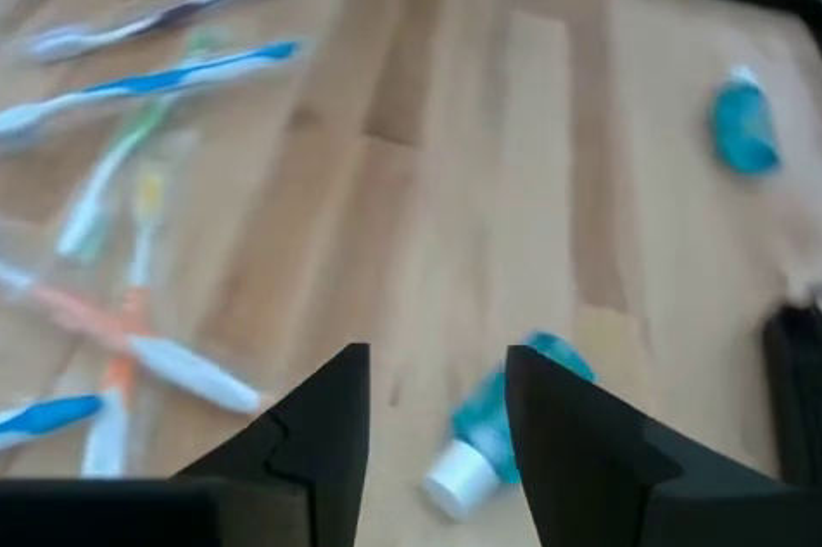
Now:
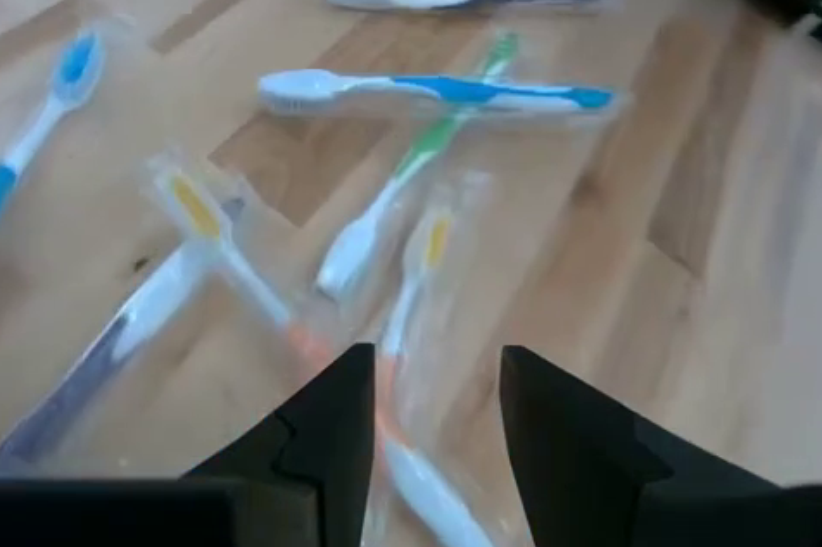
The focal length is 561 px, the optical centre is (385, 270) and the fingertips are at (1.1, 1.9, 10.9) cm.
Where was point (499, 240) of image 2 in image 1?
[221, 176]
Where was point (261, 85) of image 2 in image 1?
out of view
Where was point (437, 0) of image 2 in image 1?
[128, 29]
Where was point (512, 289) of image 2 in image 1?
[240, 207]
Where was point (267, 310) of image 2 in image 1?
[15, 287]
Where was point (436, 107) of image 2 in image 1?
[141, 101]
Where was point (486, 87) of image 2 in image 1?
[175, 72]
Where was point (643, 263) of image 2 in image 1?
[363, 153]
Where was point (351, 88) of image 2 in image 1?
[49, 109]
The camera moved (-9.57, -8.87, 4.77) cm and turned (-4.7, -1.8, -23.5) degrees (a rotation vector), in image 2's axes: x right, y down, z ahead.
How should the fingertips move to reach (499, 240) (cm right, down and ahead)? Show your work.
In image 1: (221, 176)
Lens distortion: small
Corrected for the turn = (221, 176) rotated by (4.7, 1.8, 23.5) degrees = (297, 75)
Disparity in x = 297 - 499 = -202 px
Pixels from centre = 297 - 385 = -88 px
Depth = (focal length * move right - pixels from centre * move ahead) / disparity = (561 * (-9.57) - (-88) * 4.77) / (-202) = (-5368.77 - (-419.76)) / (-202) = -4949.01 / (-202) = 24.5 cm
Right of the camera = (x - centre x) * depth / focal length = (499 - 385) * 24.5 / 561 = 5.0 cm
Down from the camera = (y - centre y) * depth / focal length = (240 - 270) * 24.5 / 561 = -1.3 cm
From the fingertips = (right, down, depth) - fingertips = (5.0, -1.3, 24.5) - (1.1, 1.9, 10.9) = (3.9, -3.2, 13.6) cm
Between the fingers? no
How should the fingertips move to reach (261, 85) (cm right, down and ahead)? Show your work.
In image 1: out of view, so can't triangulate
Depth by eye ~ 22.3 cm
Right of the camera = (x - centre x) * depth / focal length = (261 - 385) * 22.3 / 561 = -4.9 cm
Down from the camera = (y - centre y) * depth / focal length = (85 - 270) * 22.3 / 561 = -7.4 cm
From the fingertips = (right, down, depth) - fingertips = (-4.9, -7.4, 22.3) - (1.1, 1.9, 10.9) = (-6.0, -9.3, 11.4) cm
Between the fingers? no
